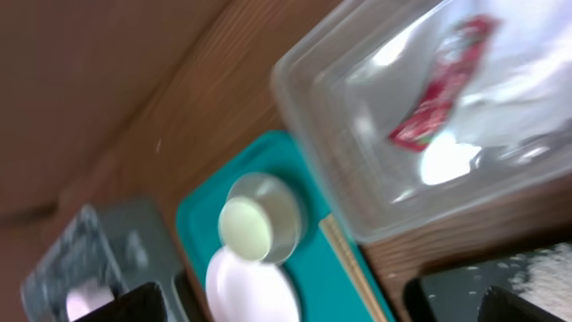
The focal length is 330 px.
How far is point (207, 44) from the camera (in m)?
0.48
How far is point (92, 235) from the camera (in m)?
0.61
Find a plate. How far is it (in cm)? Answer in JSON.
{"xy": [253, 302], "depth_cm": 50.6}
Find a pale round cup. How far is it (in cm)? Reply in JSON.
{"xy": [261, 219], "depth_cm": 36.0}
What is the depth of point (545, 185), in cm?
29.9
